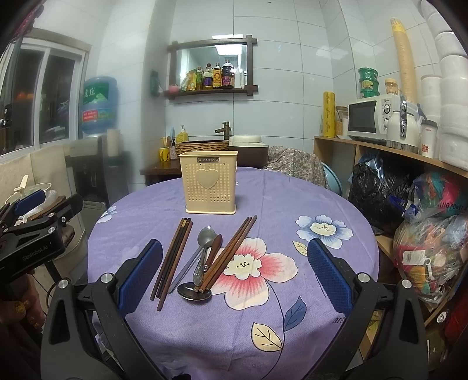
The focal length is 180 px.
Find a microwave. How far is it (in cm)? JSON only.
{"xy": [369, 114], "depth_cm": 72.9}
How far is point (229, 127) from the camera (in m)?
1.35
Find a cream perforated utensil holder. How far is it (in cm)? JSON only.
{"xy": [208, 173], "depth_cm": 42.7}
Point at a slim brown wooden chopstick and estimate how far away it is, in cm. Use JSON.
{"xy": [223, 265], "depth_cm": 27.6}
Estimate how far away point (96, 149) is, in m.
0.81
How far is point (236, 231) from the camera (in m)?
0.38
